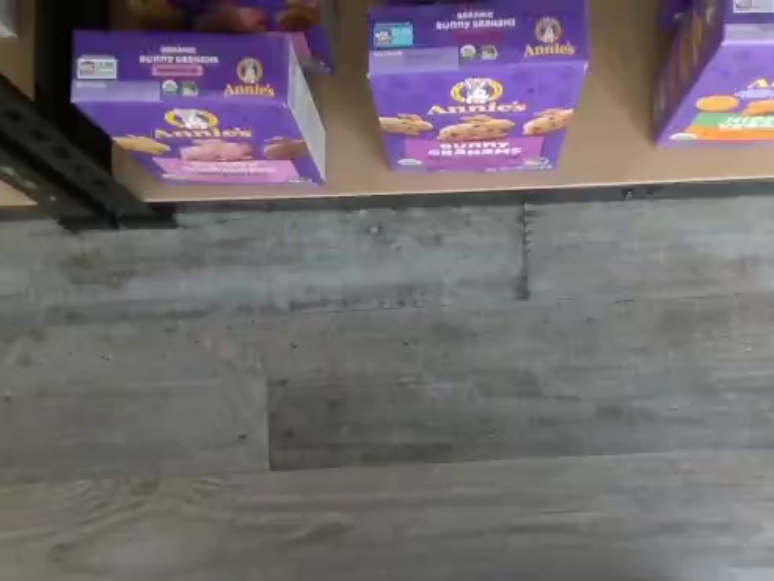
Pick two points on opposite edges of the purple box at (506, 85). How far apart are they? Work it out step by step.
Real span ≈ 13.8 cm
Endpoints: (371, 85), (583, 85)
Span in the image = 583 - 371 = 212 px
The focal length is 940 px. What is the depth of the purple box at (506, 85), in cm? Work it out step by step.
Depth = focal length * real span / span in the image = 940 * 13.8 / 212 = 61.2 cm
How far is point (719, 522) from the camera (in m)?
0.825
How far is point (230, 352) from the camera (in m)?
0.862
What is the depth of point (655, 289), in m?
0.847
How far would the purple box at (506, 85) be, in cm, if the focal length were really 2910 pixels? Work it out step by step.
Depth = focal length * real span / span in the image = 2910 * 13.8 / 212 = 189.4 cm
